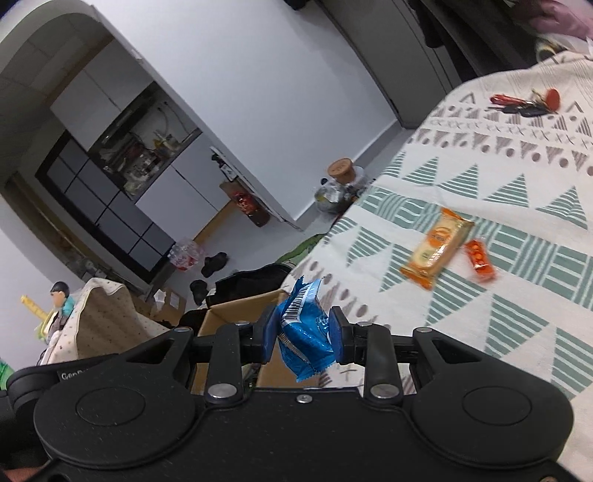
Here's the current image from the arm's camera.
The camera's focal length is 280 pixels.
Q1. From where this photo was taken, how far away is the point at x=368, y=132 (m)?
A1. About 1.443 m

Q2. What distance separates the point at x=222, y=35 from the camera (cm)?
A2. About 96.5 cm

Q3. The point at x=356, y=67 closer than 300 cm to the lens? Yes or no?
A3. Yes

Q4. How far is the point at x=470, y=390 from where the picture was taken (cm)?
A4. About 5.0 cm

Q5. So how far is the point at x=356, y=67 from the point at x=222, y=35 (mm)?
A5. About 738 mm

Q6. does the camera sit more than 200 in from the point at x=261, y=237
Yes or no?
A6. No

